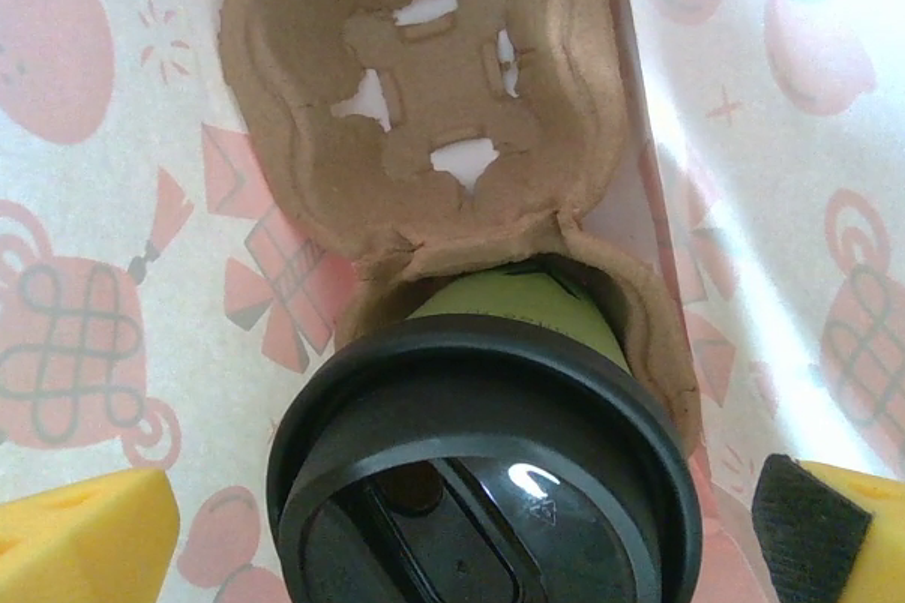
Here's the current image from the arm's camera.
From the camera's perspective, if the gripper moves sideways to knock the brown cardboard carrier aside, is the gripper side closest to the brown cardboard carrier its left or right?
left
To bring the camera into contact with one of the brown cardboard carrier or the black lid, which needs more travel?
the brown cardboard carrier
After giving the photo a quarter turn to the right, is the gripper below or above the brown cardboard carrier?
below
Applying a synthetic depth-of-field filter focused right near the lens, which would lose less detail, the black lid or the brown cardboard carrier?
the black lid
